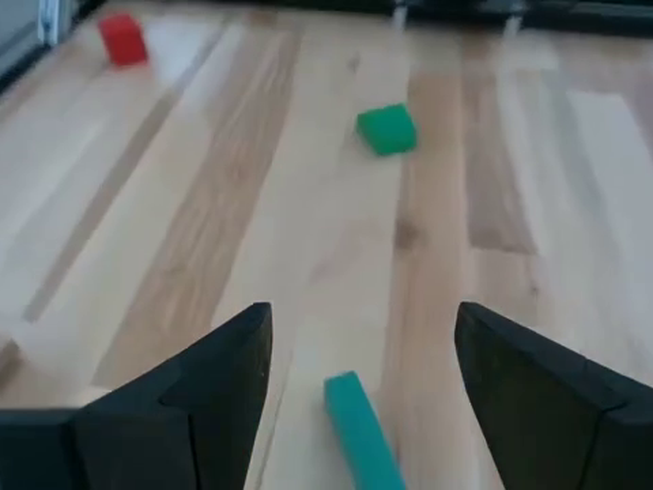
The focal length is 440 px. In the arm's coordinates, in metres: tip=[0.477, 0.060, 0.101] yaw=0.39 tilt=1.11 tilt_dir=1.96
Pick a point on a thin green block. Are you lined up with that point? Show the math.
Thin green block: at (370, 462)
Going straight down, the gripper lands at: (349, 436)
Offset right in the picture ~ 0.007 m
Offset up in the picture ~ -0.009 m
Picture right, in the arm's axes = (cos(yaw), sin(yaw)) = (cos(0.39), sin(0.39)) = (0.925, 0.380)
Picture up, in the arm's axes = (-sin(yaw), cos(yaw)) = (-0.380, 0.925)
Move = offset right * picture right + offset up * picture up = 0.007 * (0.925, 0.380) + (-0.009) * (-0.380, 0.925) = (0.010, -0.006) m
New position = tip + move = (0.477, 0.060) + (0.010, -0.006) = (0.487, 0.054) m
Distance to move = sqrt(0.010**2 + (-0.006)**2) = 0.012 m
Lined up (within 0.02 m)? 0.012 < 0.02, so yes
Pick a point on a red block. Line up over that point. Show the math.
Red block: at (120, 27)
Going straight down, the gripper lands at: (349, 436)
Offset right in the picture ~ -0.183 m
Offset up in the picture ~ 0.320 m
Picture right, in the arm's axes = (cos(yaw), sin(yaw)) = (cos(0.39), sin(0.39)) = (0.925, 0.380)
Picture up, in the arm's axes = (-sin(yaw), cos(yaw)) = (-0.380, 0.925)
Move = offset right * picture right + offset up * picture up = -0.183 * (0.925, 0.380) + 0.320 * (-0.380, 0.925) = (-0.291, 0.226) m
New position = tip + move = (0.477, 0.060) + (-0.291, 0.226) = (0.186, 0.286) m
Distance to move = sqrt((-0.291)**2 + 0.226**2) = 0.368 m
Lined up to begin with (within 0.02 m)? 0.368 >= 0.02, so no
